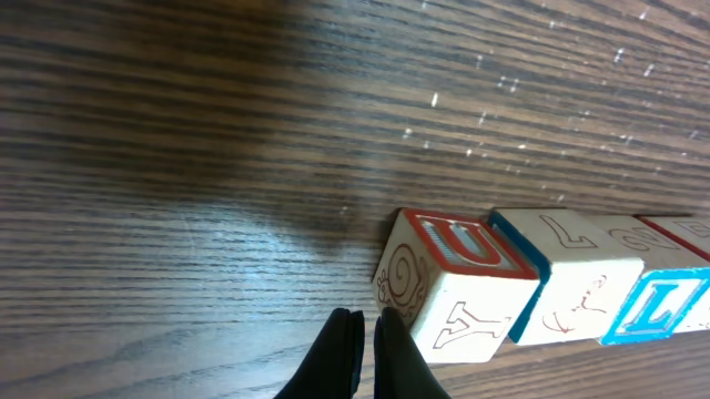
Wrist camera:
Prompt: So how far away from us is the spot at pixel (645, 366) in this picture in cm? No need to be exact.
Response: 19

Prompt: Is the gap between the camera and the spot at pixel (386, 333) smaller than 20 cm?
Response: Yes.

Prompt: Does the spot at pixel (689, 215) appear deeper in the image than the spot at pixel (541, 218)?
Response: Yes.

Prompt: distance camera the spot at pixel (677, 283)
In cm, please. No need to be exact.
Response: 10

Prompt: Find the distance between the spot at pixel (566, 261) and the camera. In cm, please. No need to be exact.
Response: 9

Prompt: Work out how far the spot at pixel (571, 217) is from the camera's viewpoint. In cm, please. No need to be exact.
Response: 11

